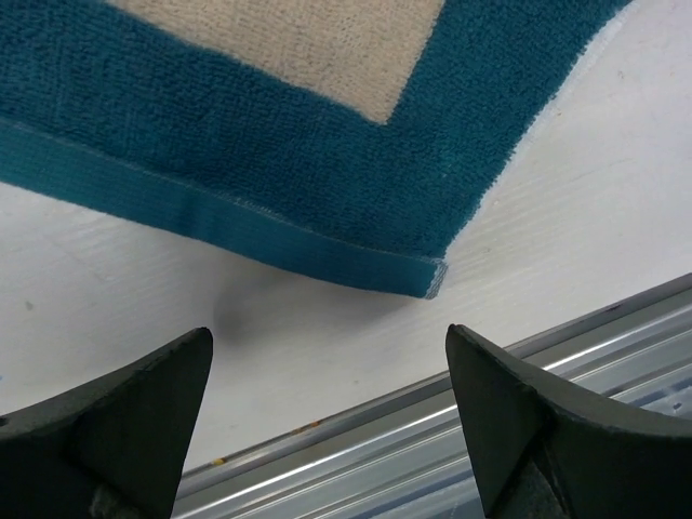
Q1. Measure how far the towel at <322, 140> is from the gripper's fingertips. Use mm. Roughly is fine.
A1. roughly 65mm

